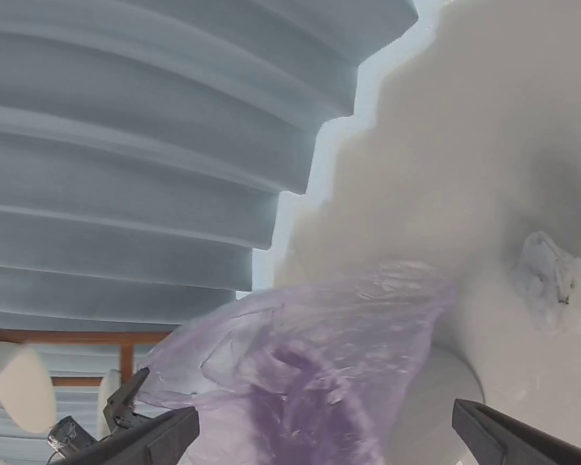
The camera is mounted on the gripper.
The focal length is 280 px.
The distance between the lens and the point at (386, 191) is 48 centimetres.
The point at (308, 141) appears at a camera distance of 64 centimetres.
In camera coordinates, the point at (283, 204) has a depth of 79 centimetres.
